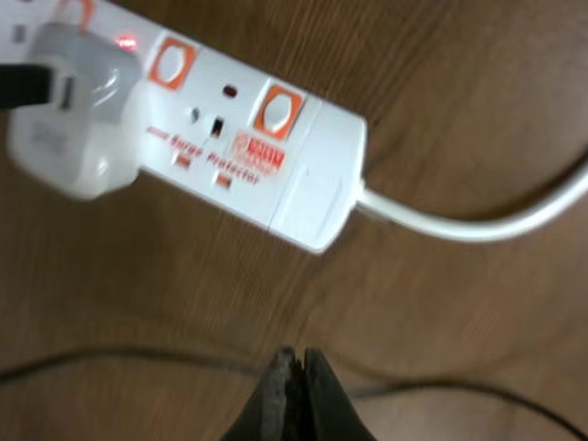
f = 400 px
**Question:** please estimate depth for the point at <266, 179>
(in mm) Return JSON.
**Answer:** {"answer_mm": 186}

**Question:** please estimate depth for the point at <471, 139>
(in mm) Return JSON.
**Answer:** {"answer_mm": 186}

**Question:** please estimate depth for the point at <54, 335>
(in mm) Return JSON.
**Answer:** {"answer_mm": 281}

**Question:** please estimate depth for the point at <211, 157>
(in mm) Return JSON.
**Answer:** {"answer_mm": 189}

